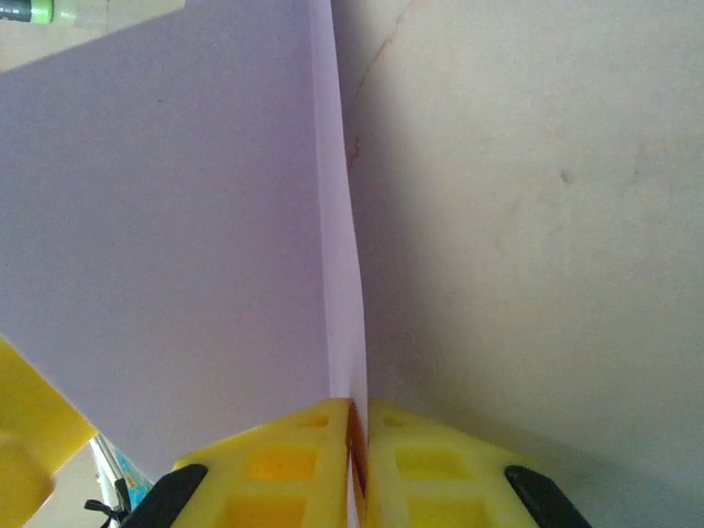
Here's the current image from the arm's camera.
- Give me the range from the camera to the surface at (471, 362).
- Roughly 81 mm
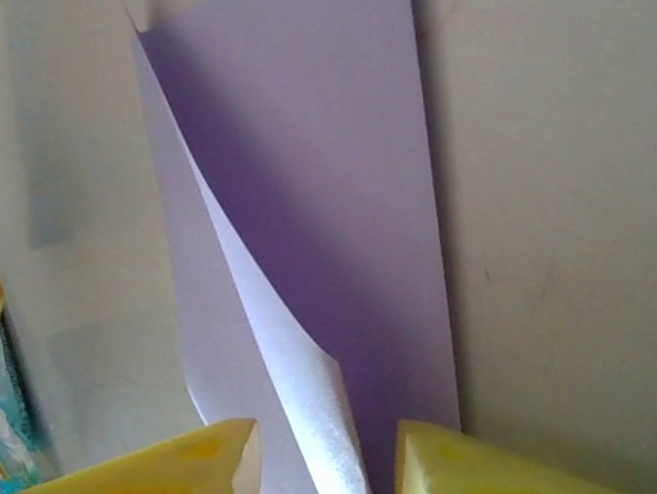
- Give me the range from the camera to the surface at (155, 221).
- Roughly 167 mm
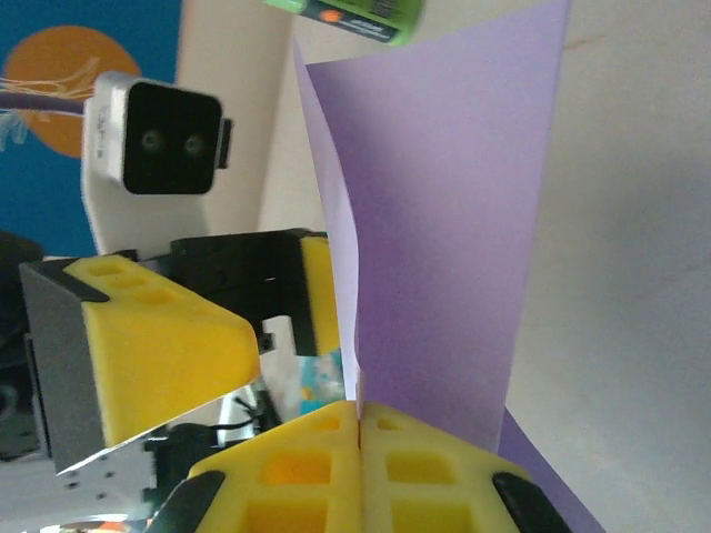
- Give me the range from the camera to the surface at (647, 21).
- Roughly 175 mm
